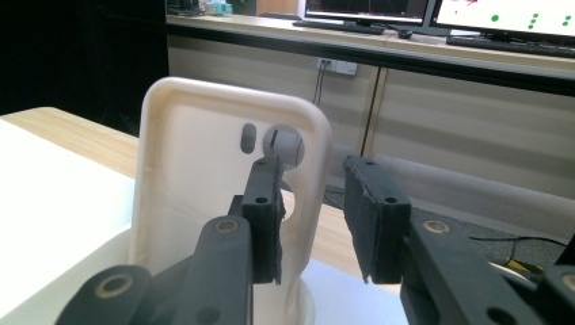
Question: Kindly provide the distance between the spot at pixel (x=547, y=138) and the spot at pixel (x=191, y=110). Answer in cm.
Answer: 135.2 cm

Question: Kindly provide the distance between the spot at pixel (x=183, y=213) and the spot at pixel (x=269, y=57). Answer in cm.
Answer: 133.3 cm

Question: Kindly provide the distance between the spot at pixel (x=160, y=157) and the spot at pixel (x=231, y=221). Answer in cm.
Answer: 7.5 cm

